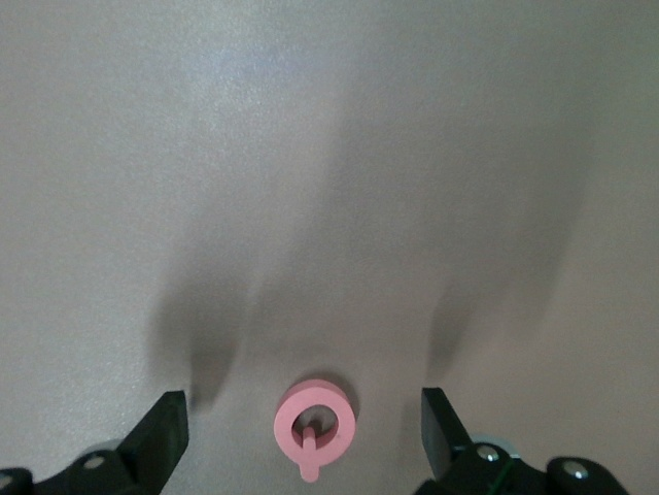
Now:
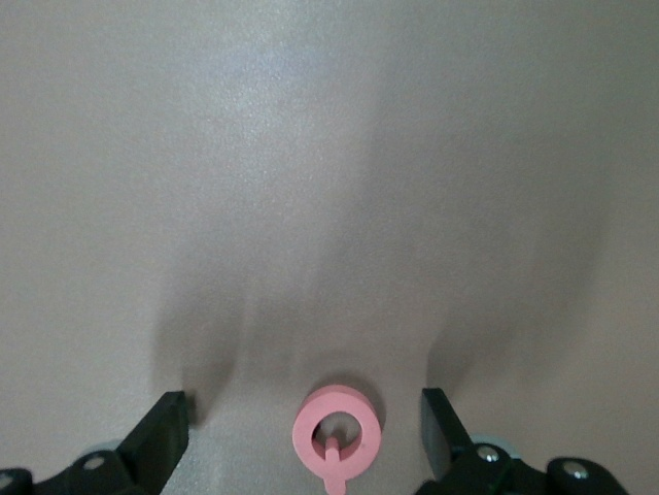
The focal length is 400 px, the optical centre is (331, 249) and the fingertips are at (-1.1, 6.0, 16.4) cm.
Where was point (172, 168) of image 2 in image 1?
[171, 161]
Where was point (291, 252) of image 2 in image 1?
[285, 242]
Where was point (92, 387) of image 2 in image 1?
[90, 386]
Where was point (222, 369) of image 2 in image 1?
[216, 366]
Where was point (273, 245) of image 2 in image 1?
[267, 236]
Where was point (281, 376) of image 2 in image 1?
[266, 370]
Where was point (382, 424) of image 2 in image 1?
[357, 415]
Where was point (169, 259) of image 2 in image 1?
[166, 251]
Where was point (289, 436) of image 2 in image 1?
[271, 427]
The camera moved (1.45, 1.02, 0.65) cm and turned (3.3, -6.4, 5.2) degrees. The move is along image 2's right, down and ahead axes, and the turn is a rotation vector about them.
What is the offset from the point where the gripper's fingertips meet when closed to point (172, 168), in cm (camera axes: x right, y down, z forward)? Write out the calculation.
In image 1: (171, 161)
Lens distortion: small
Corrected for the turn = (171, 161) rotated by (-3.3, 6.4, -5.2) degrees = (216, 200)
Shift in x = 216 - 172 = 44 px
Pixels from centre = 216 - 331 = -115 px
Depth = (focal length × move right - pixels from centre × move ahead) / shift = (400 × 1.45 - (-115) × 0.65) / 44 = (580 - (-74.75)) / 44 = 654.75 / 44 = 14.9 cm
Right of the camera = (x - centre x) × depth / focal length = (172 - 331) × 14.9 / 400 = -5.9 cm
Down from the camera = (y - centre y) × depth / focal length = (168 - 249) × 14.9 / 400 = -3.0 cm
From the fingertips = (right, down, depth) - fingertips = (-5.9, -3.0, 14.9) - (-1.1, 6.0, 16.4) = (-4.8, -9.0, -1.5) cm
Between the fingers? no
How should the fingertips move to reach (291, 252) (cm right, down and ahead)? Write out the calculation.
In image 1: (285, 242)
Lens distortion: small
Corrected for the turn = (285, 242) rotated by (-3.3, 6.4, -5.2) degrees = (330, 267)
Shift in x = 330 - 291 = 39 px
Pixels from centre = 330 - 331 = -1 px
Depth = (focal length × move right - pixels from centre × move ahead) / shift = (400 × 1.45 - (-1) × 0.65) / 39 = (580 - (-0.65)) / 39 = 580.65 / 39 = 14.9 cm
Right of the camera = (x - centre x) × depth / focal length = (291 - 331) × 14.9 / 400 = -1.5 cm
Down from the camera = (y - centre y) × depth / focal length = (252 - 249) × 14.9 / 400 = 0.1 cm
From the fingertips = (right, down, depth) - fingertips = (-1.5, 0.1, 14.9) - (-1.1, 6.0, 16.4) = (-0.4, -5.9, -1.5) cm
Between the fingers? no
